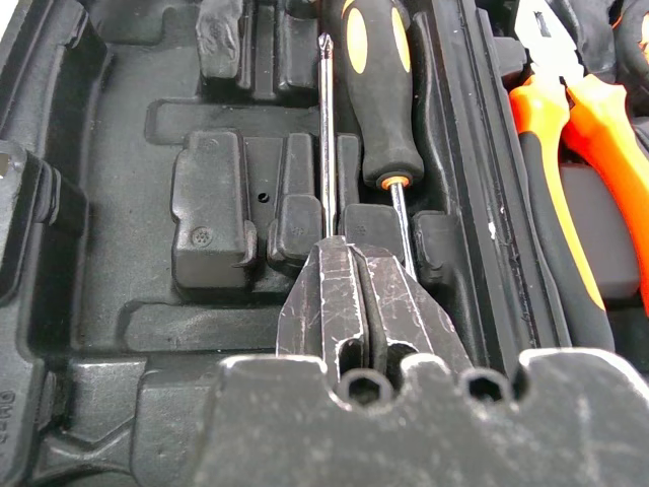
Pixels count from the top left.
Quick check: how far is the point at (517, 75) from the screwdriver at (327, 143)?
Options: 132 mm | 78 mm
78 mm
Am I right that the screwdriver at (327, 143) is closer to the camera than the point at (49, 441), or not?
Options: No | Yes
No
What's the distance between the point at (242, 198) and the point at (167, 456)?
Options: 67 mm | 142 mm
67 mm
Need depth of the point at (517, 75) from the camera.
Options: 72 mm | 146 mm
146 mm
Quick sanity check: the point at (211, 362) more than 150 mm out from the camera?
Options: No | Yes
No
I want to know how far the point at (167, 456) is from the camera.
Options: 193 mm | 88 mm | 423 mm | 929 mm
88 mm
Give me the depth of the point at (242, 198).
Options: 54 mm | 25 mm | 12 mm | 115 mm
115 mm
how far is it the point at (220, 259) to the point at (92, 321)
Options: 42 mm | 20 mm | 29 mm
42 mm
